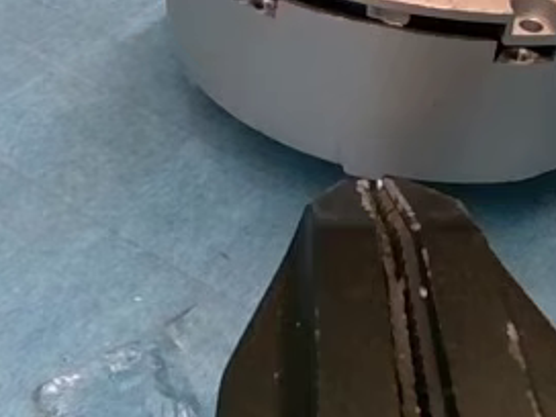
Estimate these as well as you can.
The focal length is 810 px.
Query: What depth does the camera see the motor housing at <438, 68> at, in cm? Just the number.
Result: 10.4
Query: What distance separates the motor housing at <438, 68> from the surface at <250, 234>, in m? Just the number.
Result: 0.038
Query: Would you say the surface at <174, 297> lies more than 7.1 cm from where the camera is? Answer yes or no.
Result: Yes.
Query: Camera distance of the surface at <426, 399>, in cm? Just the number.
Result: 6.5
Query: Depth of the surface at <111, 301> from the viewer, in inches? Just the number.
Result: 4.4
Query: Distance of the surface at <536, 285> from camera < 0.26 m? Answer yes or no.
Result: Yes.
